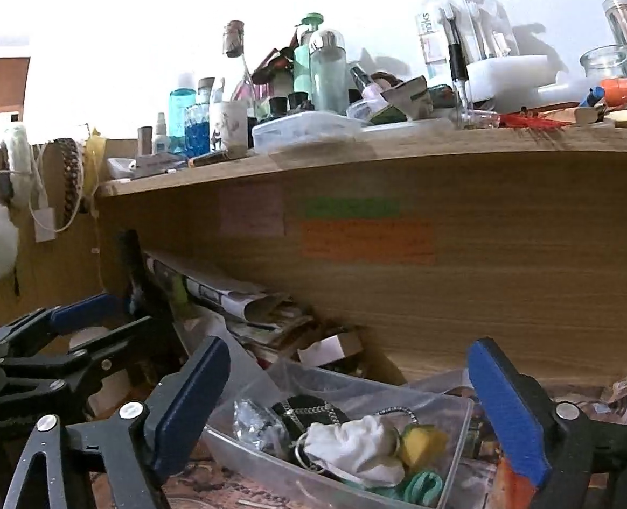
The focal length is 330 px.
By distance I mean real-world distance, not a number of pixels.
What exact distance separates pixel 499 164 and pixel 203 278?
0.43 meters

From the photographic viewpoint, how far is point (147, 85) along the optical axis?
675 millimetres

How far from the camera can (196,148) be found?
35.8cm

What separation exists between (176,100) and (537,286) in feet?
1.90

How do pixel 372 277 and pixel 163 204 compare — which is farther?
pixel 163 204

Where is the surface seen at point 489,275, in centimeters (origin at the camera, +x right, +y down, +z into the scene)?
(22.7, 2.8, 38.7)

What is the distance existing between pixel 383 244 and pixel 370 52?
11.21 inches

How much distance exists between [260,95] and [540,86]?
0.33 meters

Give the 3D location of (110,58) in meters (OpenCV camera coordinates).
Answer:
(-0.646, -0.593, 0.747)

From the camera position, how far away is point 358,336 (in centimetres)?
50.5

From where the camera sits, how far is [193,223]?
2.096 ft

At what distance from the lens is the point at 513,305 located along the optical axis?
37.7 cm

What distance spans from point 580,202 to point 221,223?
0.58 metres

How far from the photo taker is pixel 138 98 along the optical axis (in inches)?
27.63

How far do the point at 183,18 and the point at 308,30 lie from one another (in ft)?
1.45

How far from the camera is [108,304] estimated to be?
21.9 centimetres

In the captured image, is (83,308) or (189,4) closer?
(83,308)

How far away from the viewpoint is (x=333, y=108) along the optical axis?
33.3cm

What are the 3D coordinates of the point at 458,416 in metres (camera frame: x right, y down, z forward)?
(0.168, 0.194, 0.333)

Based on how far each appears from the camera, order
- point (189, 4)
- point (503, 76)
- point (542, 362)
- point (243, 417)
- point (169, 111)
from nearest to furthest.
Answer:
point (503, 76) → point (243, 417) → point (542, 362) → point (169, 111) → point (189, 4)

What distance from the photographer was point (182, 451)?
0.241 feet

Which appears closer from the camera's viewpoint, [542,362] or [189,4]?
[542,362]

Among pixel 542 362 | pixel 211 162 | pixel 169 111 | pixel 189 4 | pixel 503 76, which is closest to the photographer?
pixel 503 76
